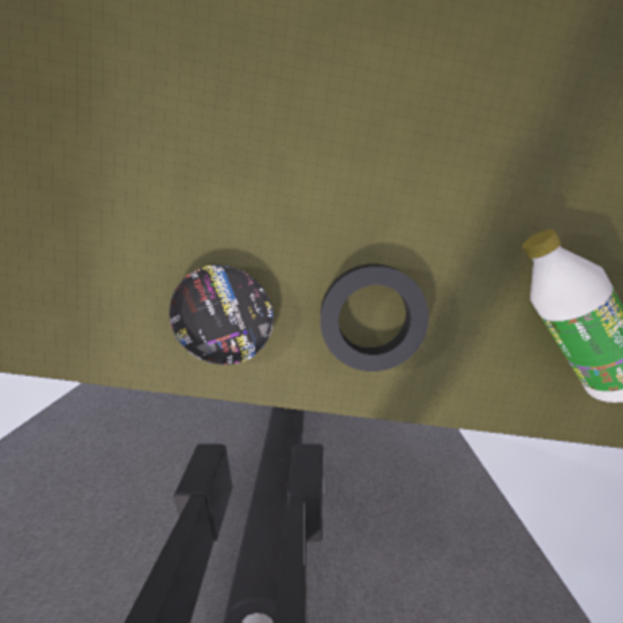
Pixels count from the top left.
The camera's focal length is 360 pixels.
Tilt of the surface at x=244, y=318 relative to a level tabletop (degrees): 0°
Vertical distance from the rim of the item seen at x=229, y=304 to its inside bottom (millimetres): 13 mm
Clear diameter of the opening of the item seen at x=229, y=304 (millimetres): 104 mm
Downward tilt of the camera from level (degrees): 76°
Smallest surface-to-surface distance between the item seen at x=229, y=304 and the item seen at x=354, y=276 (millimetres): 49 mm
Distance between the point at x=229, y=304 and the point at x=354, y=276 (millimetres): 136 mm
